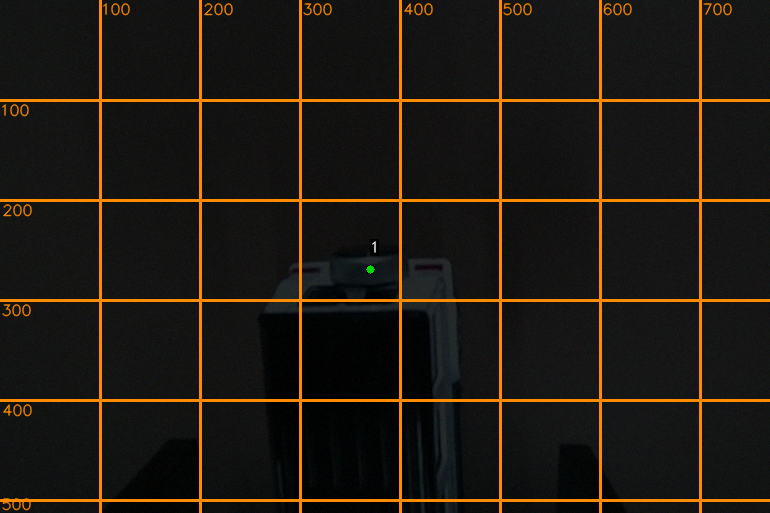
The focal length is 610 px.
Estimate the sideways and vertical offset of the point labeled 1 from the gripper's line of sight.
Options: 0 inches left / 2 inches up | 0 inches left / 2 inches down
0 inches left / 2 inches up
